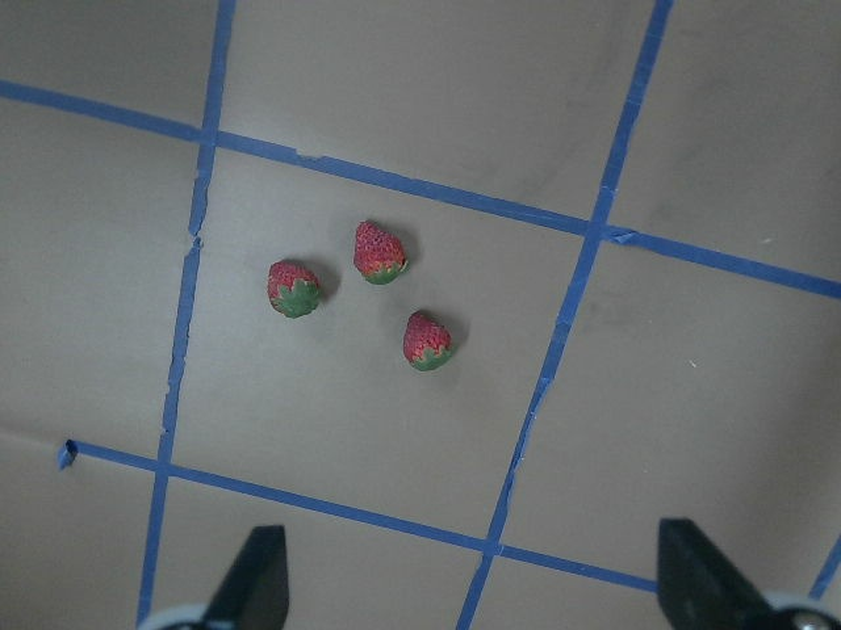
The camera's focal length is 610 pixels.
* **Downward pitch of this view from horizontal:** 74°
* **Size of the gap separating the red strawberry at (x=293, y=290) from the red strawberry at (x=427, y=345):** 2.2 inches
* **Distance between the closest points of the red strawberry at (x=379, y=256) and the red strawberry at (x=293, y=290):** 1.1 inches
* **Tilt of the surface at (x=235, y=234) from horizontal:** 0°
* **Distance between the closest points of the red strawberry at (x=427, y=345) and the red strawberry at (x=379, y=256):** 1.2 inches
